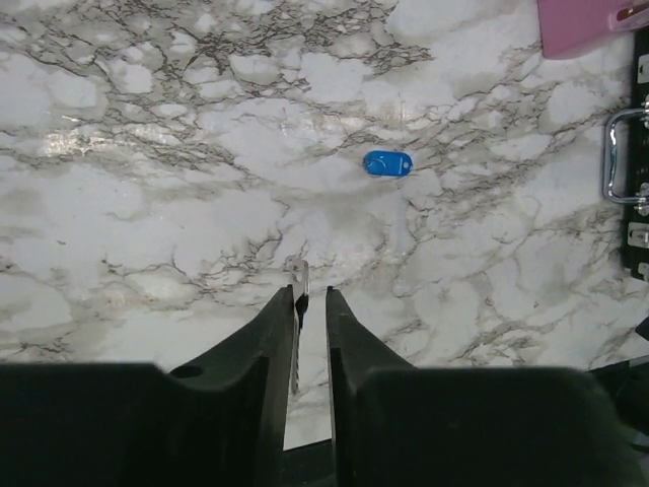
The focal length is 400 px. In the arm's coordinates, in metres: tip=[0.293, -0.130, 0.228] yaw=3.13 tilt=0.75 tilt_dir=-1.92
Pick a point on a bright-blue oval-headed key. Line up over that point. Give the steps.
Bright-blue oval-headed key: pixel (381, 162)
Spot straight below the gripper: (248, 229)
Offset right in the picture ≈ 0.121 m
Offset up in the picture ≈ 0.058 m
Picture right, in the arm's axes = (cos(yaw), sin(yaw)) = (cos(3.13), sin(3.13)) = (-1.000, 0.012)
Picture up, in the arm's axes = (-sin(yaw), cos(yaw)) = (-0.012, -1.000)
Move = offset right × picture right + offset up × picture up = 0.121 × (-1.000, 0.012) + 0.058 × (-0.012, -1.000) = (-0.122, -0.057) m
New position = tip + move = (0.293, -0.130) + (-0.122, -0.057) = (0.171, -0.187) m
Length of the move = √((-0.122)² + (-0.057)²) = 0.135 m
Already lined up (within 0.02 m)? 0.135 ≥ 0.02, so no
